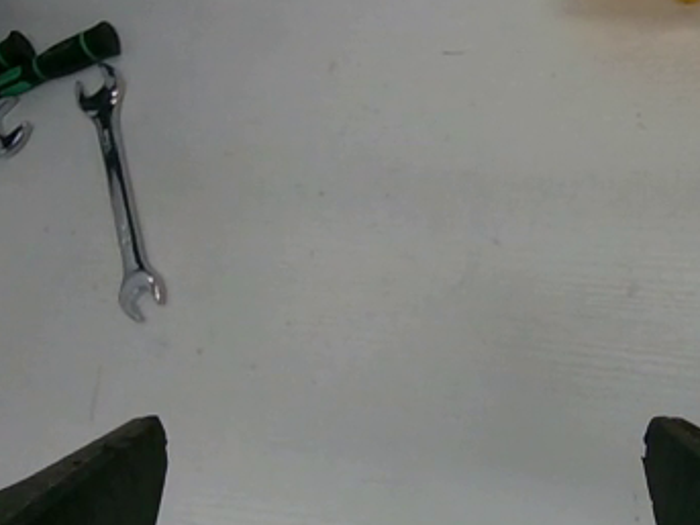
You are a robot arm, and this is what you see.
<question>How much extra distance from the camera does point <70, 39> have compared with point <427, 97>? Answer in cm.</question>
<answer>6.7 cm.</answer>
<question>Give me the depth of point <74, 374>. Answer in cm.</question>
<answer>42.9 cm.</answer>
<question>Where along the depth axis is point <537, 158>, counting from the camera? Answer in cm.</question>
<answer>36.7 cm.</answer>
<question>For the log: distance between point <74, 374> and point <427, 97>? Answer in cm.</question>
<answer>23.2 cm.</answer>
